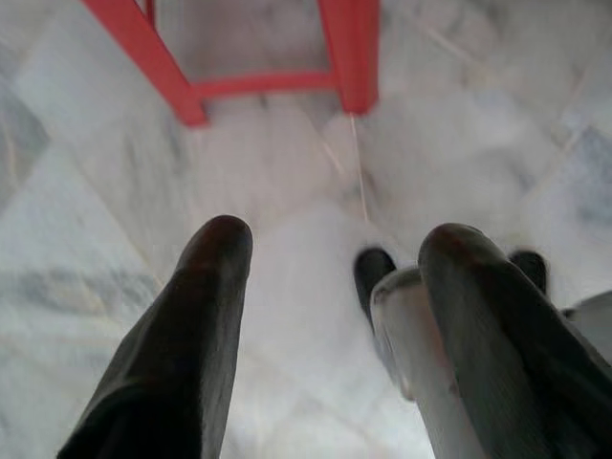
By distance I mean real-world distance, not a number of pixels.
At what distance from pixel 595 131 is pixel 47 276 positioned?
3.168ft

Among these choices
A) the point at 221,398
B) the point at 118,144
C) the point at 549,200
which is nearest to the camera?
the point at 221,398

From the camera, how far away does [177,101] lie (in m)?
0.575

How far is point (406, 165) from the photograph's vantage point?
644 mm

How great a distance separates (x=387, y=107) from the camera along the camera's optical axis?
649mm

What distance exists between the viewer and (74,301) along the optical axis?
0.694m

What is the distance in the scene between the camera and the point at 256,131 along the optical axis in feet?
2.183

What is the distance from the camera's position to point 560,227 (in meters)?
0.624

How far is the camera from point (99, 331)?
0.689 metres

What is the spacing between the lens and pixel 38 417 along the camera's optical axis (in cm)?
70.2

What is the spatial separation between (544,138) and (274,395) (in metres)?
0.615

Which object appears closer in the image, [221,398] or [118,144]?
[221,398]

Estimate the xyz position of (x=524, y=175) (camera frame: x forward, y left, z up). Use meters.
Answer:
(0.630, -0.354, 0.089)

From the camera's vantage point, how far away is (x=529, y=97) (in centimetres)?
63.3

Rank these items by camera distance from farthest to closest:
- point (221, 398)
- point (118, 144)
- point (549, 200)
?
point (118, 144) > point (549, 200) > point (221, 398)

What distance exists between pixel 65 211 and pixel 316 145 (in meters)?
0.464

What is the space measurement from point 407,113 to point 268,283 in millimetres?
368

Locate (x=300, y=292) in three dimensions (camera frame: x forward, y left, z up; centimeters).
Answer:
(65.4, 1.1, -10.4)

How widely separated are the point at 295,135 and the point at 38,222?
19.21 inches

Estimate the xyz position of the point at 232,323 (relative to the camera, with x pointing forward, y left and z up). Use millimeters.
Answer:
(85, 16, -20)

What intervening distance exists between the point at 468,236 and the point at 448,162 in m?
0.592

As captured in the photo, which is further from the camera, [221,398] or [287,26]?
[287,26]

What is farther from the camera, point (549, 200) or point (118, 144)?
point (118, 144)
